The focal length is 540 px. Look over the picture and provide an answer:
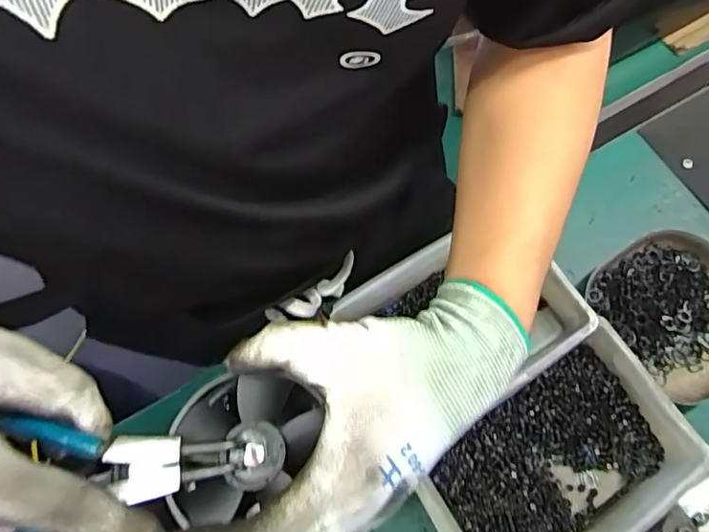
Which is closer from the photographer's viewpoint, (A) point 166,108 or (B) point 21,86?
(B) point 21,86

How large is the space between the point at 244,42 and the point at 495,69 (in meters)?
0.174

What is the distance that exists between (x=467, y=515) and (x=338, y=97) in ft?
1.131

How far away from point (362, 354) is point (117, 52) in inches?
6.27

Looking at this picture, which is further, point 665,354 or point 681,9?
point 681,9

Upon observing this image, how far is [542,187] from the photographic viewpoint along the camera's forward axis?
0.932 feet

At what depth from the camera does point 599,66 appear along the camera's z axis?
0.309m

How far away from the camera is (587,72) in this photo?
0.304m

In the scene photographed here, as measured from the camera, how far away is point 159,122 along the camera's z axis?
222 millimetres

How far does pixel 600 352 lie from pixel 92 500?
0.382 metres

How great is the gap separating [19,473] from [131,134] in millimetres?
132

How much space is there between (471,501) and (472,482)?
0.56 inches

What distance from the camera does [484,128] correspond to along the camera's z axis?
31.7 centimetres

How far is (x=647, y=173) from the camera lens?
1.731ft

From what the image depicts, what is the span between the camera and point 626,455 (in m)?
0.434

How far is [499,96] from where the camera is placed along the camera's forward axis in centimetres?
31.4

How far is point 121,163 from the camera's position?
0.738 ft

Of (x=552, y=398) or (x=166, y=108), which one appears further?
(x=552, y=398)

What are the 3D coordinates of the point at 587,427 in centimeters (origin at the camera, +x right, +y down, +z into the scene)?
(19.8, 13.5, 44.3)

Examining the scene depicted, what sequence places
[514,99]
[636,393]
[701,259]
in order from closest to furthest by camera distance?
[514,99] < [636,393] < [701,259]

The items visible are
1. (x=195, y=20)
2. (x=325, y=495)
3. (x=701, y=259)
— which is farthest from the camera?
(x=701, y=259)

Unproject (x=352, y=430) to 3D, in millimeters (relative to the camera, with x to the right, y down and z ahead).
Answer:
(1, 72, 246)

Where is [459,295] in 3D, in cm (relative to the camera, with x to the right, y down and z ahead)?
(5.6, 1.4, 27.6)
